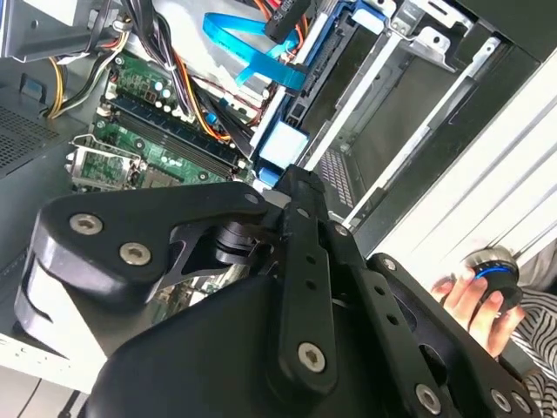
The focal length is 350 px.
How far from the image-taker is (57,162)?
0.34 m

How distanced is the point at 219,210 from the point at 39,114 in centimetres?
34.0

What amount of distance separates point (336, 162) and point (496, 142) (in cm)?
18.3

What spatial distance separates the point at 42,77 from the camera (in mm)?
348

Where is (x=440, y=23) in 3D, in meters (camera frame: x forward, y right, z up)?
(0.170, 0.082, 0.091)

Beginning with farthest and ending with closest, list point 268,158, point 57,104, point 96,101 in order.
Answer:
1. point 96,101
2. point 57,104
3. point 268,158

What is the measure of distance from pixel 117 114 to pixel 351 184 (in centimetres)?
24.3

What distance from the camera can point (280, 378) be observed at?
0.06 m

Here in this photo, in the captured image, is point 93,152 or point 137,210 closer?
point 137,210

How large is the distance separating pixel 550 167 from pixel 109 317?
0.46m

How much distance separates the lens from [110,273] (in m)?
0.07

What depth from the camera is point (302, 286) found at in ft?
0.28

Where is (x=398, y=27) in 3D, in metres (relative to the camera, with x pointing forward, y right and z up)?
(0.179, 0.063, 0.094)

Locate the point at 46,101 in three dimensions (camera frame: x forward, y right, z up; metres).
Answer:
(0.360, -0.243, 0.111)

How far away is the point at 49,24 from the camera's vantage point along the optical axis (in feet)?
0.72

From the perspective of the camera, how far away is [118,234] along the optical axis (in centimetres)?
7.6

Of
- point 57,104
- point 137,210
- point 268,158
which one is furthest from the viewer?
point 57,104

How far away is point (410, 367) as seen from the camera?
7.5 cm

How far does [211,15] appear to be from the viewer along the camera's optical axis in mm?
186

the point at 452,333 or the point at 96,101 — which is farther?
the point at 96,101

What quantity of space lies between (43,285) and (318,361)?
59mm

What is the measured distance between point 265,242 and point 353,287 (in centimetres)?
3.1

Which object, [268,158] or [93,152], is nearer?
[268,158]
